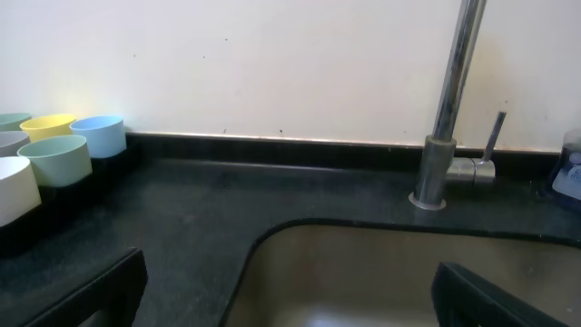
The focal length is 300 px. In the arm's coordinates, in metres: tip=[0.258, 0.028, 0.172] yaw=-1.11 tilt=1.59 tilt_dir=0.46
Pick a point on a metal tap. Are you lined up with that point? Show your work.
Metal tap: pixel (446, 118)
Where the gripper would land, going straight down: below the image
Error right in the image ≈ 0.185 m
Error up in the image ≈ 0.279 m
Image right, in the arm's axes = (cos(yaw), sin(yaw)) = (cos(-1.11), sin(-1.11)) = (0.445, -0.896)
Image up, in the arm's axes = (-sin(yaw), cos(yaw)) = (0.896, 0.445)
Move = error right × image right + error up × image up = 0.185 × (0.445, -0.896) + 0.279 × (0.896, 0.445) = (0.332, -0.042) m
Target = tip + move = (0.258, 0.028) + (0.332, -0.042) = (0.590, -0.014) m
Length of the move = √(0.332² + (-0.042)²) = 0.335 m
Lined up (within 0.02 m)? 0.335 ≥ 0.02, so no
